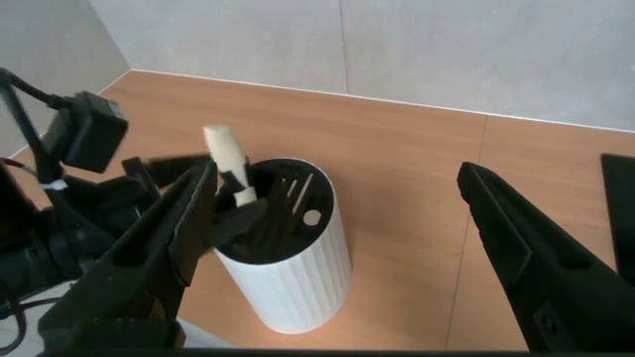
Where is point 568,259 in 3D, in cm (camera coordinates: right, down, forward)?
(6.2, 2.0, 7.8)

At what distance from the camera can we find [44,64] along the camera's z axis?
84.8 cm

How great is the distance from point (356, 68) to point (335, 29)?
100mm

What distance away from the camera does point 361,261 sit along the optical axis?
0.497 m

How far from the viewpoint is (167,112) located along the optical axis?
2.927 feet

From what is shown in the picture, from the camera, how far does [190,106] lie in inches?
34.99

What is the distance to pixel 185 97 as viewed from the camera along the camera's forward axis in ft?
3.025

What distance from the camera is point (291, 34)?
0.730 metres

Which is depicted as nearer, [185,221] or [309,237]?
[185,221]

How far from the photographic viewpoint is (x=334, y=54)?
724 millimetres

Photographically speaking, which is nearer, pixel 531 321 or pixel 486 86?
pixel 531 321

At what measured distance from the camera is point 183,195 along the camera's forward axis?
0.097 metres

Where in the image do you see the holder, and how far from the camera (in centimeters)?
(293, 268), 31.7 centimeters

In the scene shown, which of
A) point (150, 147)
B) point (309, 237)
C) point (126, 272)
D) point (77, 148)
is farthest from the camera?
point (150, 147)

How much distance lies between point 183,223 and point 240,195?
243mm

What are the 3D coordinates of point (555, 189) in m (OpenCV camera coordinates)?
(0.392, 0.022, 0.523)

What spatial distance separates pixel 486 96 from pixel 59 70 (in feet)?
3.554

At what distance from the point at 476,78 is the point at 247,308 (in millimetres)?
588
